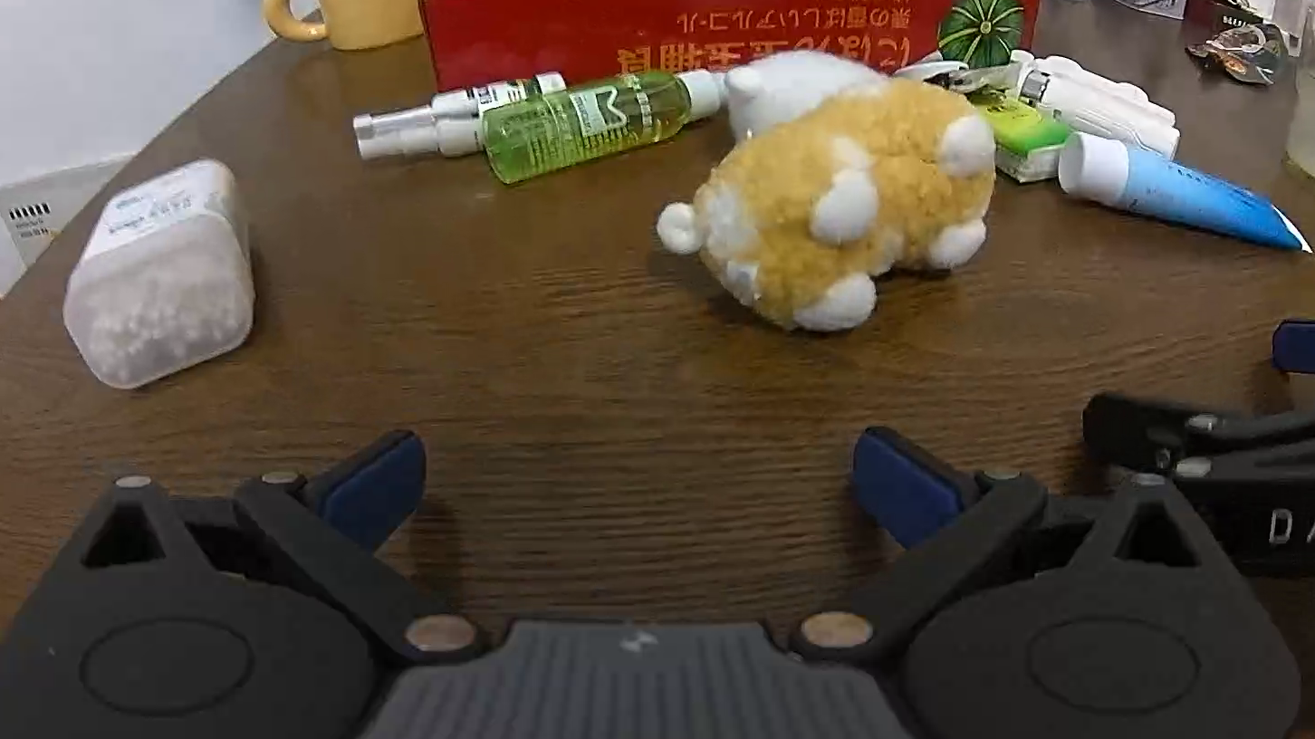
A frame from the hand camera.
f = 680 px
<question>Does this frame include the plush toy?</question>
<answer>yes</answer>
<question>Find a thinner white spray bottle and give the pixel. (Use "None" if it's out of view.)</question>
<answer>(450, 117)</answer>
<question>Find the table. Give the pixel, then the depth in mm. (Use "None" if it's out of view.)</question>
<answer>(559, 384), 183 mm</answer>
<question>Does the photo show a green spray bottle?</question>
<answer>yes</answer>
